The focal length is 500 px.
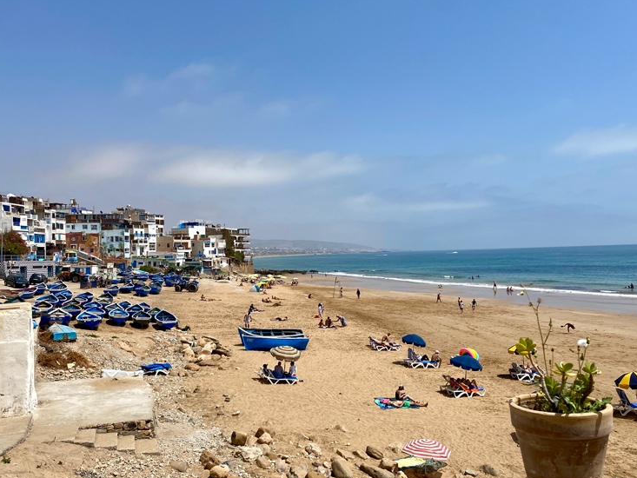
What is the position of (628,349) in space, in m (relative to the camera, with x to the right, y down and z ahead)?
(15.69, 5.61, 25.05)

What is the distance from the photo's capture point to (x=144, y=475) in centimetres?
796

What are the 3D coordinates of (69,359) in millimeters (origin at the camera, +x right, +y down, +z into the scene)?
(-7998, 3867, 15865)

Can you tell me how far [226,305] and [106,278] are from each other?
60.9ft

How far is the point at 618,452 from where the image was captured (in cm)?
1159

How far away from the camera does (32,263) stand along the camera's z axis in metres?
56.4

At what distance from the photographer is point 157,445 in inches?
363

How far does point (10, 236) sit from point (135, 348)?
51740 mm

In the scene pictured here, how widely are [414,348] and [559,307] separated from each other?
25.6 metres

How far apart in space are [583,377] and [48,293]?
138 feet

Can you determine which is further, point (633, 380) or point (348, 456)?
point (633, 380)

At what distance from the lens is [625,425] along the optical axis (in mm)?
13561

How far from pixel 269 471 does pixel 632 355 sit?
2167cm

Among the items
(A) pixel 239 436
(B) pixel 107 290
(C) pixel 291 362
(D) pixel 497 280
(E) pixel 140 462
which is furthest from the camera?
(D) pixel 497 280

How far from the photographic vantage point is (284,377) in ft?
55.6

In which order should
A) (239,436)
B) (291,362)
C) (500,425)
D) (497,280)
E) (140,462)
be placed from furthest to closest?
(497,280) > (291,362) > (500,425) > (239,436) > (140,462)

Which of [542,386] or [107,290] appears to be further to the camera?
[107,290]

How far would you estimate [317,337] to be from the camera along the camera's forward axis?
27380mm

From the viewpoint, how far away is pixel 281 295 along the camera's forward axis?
174ft

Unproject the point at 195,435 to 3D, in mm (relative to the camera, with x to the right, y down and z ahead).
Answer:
(-2674, 4300, 10790)

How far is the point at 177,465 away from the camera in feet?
28.3

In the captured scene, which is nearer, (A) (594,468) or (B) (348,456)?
(A) (594,468)

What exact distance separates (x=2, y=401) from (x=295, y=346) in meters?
14.9
